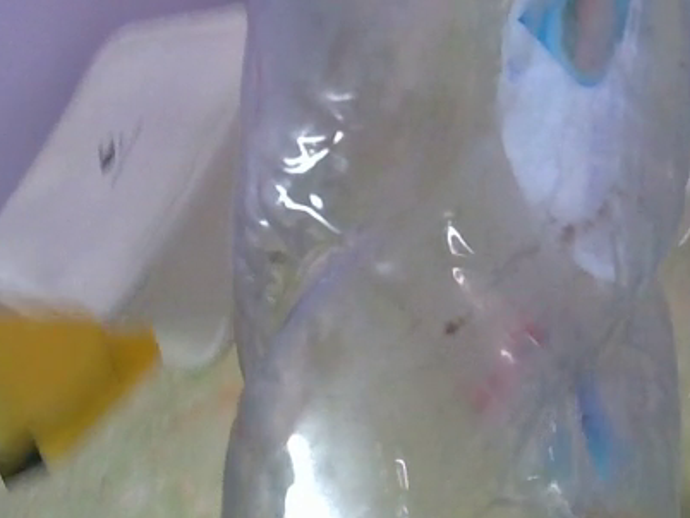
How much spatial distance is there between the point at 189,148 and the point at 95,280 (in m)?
0.11

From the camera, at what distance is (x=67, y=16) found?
2.076 feet

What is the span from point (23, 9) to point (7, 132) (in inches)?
4.20

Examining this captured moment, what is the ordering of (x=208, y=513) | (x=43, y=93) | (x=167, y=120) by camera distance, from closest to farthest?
1. (x=208, y=513)
2. (x=167, y=120)
3. (x=43, y=93)

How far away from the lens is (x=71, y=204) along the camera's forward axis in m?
0.52

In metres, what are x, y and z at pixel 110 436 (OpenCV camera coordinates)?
(-0.174, 0.134, 0.514)

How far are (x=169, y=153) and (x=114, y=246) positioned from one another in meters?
0.07

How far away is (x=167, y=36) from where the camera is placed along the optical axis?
1.815ft

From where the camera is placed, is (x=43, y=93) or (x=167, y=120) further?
(x=43, y=93)

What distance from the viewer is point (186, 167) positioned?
0.45 metres

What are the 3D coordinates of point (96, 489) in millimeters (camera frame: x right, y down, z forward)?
(-178, 167, 494)

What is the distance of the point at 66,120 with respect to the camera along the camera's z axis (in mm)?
591

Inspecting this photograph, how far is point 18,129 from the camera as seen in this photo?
2.081 feet

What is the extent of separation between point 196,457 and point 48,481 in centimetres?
15.8

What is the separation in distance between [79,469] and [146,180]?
22.6 centimetres

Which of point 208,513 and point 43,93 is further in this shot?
point 43,93

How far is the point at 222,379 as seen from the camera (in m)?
0.47

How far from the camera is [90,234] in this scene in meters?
0.48

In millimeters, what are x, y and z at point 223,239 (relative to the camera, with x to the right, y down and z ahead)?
(-80, -13, 462)

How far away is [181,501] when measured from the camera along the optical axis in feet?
1.45

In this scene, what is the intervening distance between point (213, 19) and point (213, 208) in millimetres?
162

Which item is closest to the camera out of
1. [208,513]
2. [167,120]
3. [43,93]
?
[208,513]
